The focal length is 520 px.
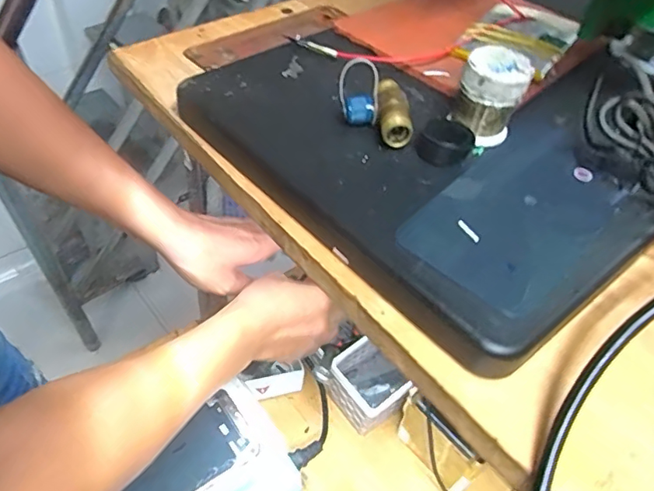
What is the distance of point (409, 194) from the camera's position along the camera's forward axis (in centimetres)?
28.0

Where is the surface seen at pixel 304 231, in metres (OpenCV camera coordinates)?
(-0.013, -0.008, 0.282)

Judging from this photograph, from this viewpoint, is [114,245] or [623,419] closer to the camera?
[623,419]

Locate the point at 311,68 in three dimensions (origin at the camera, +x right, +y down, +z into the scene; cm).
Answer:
(-1.2, -12.0, 35.7)

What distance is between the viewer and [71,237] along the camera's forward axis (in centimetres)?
139.0

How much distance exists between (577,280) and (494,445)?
86 millimetres

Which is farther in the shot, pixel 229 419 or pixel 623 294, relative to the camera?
pixel 229 419

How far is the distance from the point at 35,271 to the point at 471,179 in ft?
4.858

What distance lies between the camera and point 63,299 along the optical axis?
47.63 inches

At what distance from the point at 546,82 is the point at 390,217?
174 millimetres

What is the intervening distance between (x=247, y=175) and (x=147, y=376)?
16.1 centimetres

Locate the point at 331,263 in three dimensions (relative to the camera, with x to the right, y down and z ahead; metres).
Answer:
(0.002, 0.009, 0.268)

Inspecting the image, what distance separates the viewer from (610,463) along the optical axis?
210 mm

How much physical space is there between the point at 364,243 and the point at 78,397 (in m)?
0.201

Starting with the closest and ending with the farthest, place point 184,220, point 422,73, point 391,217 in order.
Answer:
point 391,217
point 422,73
point 184,220

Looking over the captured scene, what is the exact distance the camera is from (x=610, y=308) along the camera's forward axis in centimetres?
26.5

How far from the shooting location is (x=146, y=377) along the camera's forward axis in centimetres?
34.8

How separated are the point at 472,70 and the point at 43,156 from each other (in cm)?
31.3

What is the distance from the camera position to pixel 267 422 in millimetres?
478

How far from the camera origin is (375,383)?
0.612 metres

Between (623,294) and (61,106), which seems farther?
(61,106)

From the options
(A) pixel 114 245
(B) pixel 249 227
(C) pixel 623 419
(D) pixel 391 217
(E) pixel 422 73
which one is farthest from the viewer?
(A) pixel 114 245

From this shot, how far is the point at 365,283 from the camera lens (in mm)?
260
